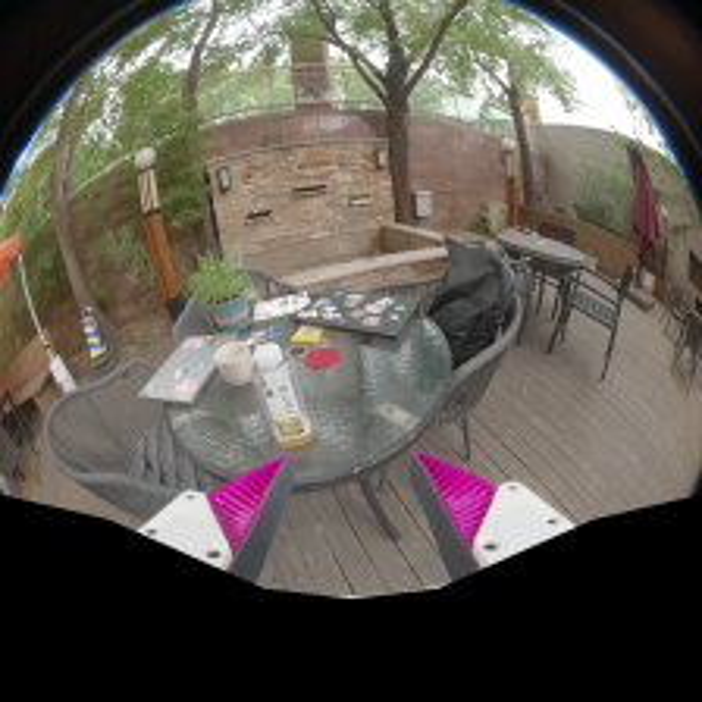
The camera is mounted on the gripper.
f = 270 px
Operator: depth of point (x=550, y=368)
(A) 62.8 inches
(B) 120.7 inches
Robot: A
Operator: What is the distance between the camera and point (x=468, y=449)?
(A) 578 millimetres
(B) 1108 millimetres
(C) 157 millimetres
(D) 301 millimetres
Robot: B
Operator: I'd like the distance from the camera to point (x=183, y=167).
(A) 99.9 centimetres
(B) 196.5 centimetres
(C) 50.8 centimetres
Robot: B
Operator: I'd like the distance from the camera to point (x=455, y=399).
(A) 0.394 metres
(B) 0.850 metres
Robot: B
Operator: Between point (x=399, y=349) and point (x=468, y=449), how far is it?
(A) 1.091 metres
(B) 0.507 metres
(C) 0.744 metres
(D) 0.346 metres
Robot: C
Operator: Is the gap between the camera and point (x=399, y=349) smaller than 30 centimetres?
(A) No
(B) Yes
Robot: A
